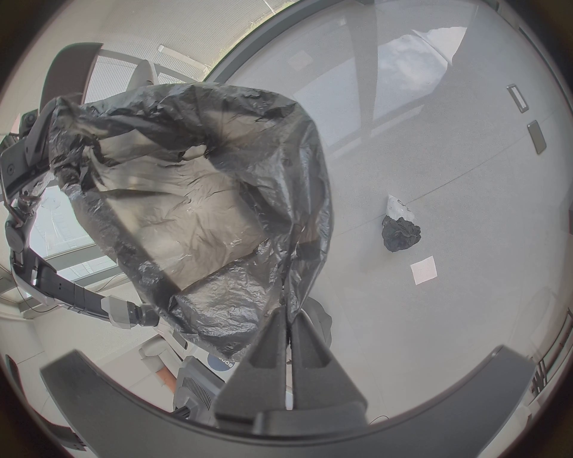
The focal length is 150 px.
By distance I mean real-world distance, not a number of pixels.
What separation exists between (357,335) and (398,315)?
0.640 ft

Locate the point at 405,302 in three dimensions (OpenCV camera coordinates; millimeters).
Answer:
(423, 259, 433)

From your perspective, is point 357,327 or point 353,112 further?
point 357,327

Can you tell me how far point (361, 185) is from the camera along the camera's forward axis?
17.32 inches

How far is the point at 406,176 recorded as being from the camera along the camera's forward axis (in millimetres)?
372

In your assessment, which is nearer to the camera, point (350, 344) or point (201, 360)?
point (201, 360)

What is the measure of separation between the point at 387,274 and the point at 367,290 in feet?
0.29

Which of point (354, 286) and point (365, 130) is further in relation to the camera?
point (354, 286)

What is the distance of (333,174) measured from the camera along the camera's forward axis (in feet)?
1.54

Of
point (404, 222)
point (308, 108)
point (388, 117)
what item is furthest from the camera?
point (308, 108)

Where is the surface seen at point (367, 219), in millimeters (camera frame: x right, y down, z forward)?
(254, -29, 453)

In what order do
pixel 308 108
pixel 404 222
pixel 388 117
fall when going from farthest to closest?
pixel 308 108 → pixel 388 117 → pixel 404 222

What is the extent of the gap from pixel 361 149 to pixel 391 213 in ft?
0.70

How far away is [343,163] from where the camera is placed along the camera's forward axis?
0.45 metres

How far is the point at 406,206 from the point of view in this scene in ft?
1.28

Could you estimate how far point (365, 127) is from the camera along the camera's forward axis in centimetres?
39.2

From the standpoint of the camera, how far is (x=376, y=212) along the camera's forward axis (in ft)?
1.43

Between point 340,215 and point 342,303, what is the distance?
0.34 metres

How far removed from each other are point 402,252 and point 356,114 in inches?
18.16

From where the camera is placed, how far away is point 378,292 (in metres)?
0.47

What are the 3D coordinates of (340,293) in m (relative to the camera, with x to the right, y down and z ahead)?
(0.204, 0.243, 0.538)

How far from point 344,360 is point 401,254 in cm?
58.1

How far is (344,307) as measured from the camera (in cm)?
54.0
